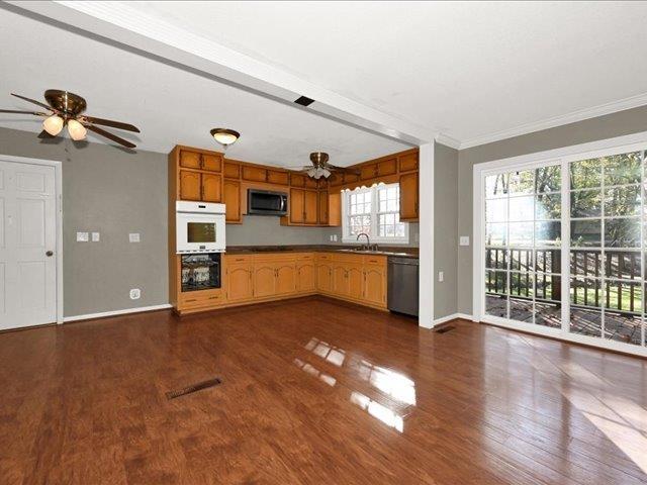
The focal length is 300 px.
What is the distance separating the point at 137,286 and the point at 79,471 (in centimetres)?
365

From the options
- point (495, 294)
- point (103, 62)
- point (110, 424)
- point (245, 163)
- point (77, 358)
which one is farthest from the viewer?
point (245, 163)

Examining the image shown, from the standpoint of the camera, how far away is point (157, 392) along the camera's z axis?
2352mm

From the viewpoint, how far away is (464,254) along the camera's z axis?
175 inches

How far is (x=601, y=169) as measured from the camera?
10.9 ft

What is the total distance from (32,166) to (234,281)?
305cm

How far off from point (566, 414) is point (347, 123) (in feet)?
11.0

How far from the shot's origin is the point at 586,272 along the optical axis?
3449 millimetres

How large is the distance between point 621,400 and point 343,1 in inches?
131

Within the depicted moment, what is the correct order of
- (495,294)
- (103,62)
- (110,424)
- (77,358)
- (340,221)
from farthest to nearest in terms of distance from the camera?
(340,221)
(495,294)
(77,358)
(103,62)
(110,424)

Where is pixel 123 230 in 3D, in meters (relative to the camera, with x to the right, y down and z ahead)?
(-3.05, -0.18, 4.66)

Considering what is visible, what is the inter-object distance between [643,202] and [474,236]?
1.68 meters

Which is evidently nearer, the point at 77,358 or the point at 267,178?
the point at 77,358

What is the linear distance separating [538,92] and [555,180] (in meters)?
1.28

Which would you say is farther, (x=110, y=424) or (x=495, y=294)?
(x=495, y=294)

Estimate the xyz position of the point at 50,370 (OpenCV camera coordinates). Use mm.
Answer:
(-2451, 1146, 2732)

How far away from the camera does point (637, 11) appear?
72.7 inches

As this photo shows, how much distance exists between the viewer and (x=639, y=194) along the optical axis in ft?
10.2

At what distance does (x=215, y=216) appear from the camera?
15.7ft

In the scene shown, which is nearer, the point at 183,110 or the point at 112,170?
the point at 183,110

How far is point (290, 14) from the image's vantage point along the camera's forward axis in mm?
1879

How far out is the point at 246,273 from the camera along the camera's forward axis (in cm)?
519

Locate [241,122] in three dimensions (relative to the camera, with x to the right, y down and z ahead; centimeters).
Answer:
(-100, -145, 370)
